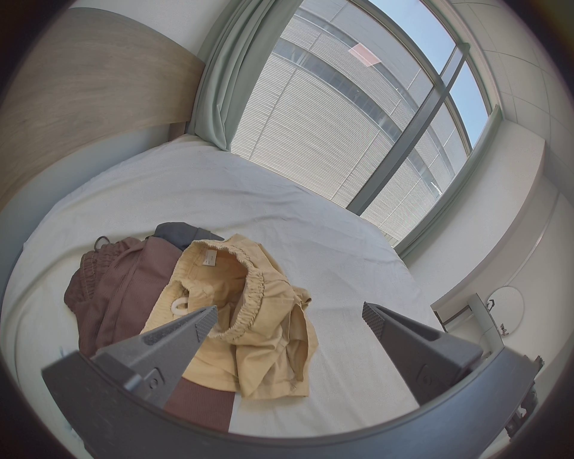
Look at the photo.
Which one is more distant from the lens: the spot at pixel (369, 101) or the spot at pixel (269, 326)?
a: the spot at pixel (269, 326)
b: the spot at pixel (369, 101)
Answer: b
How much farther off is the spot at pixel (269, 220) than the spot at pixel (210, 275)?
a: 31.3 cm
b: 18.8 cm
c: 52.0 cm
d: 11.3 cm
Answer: a
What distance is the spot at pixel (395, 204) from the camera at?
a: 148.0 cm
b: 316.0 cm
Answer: a
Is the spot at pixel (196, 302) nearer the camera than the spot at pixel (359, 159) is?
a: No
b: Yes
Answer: b
